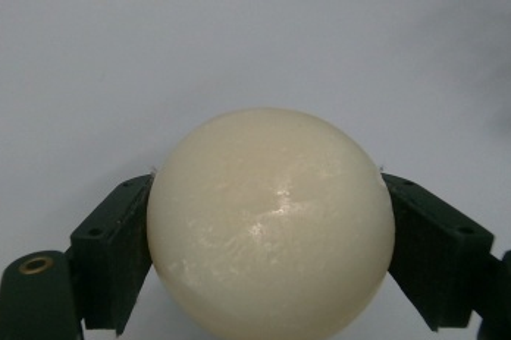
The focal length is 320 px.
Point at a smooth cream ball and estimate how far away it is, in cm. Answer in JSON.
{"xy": [270, 224], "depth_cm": 6.3}
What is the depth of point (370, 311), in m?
0.14
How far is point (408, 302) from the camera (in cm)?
14.3
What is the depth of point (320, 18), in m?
0.24
